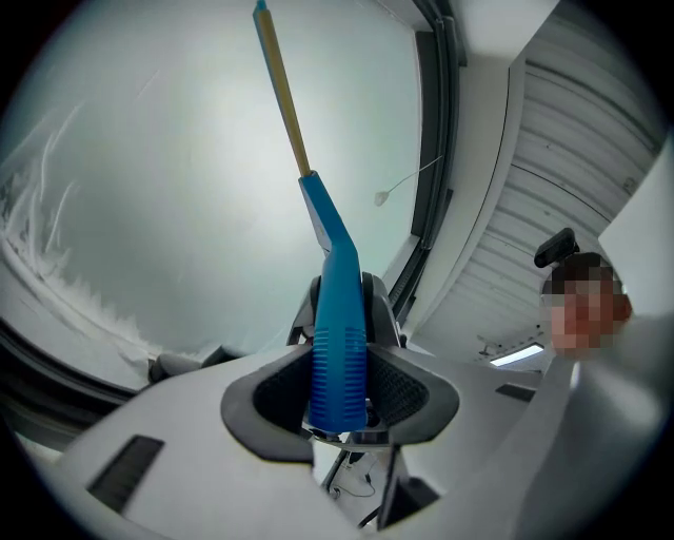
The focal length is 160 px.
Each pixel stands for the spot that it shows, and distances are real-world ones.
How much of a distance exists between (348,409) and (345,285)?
0.251ft

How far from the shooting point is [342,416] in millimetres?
70

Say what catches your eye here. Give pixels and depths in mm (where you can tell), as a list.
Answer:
- blade (281,91)
- ribbed blue handle (340,354): 88 mm

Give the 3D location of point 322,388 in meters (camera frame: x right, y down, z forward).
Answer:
(-0.010, 0.070, 0.079)

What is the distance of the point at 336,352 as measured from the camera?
88 mm

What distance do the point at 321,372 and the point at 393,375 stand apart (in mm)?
41

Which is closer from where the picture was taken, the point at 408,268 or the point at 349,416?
the point at 349,416

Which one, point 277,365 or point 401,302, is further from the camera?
point 401,302

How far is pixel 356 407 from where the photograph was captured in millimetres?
74

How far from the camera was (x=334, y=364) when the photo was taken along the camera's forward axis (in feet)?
0.28

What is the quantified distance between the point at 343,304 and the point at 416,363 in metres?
0.06

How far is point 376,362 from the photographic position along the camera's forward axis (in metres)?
0.08

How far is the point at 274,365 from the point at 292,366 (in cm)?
1.1

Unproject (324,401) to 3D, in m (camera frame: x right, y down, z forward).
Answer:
(-0.009, 0.076, 0.075)

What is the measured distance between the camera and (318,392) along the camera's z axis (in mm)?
79

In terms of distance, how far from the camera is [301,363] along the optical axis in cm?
8.3

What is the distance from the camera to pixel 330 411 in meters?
0.07

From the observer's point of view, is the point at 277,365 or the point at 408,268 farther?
the point at 408,268
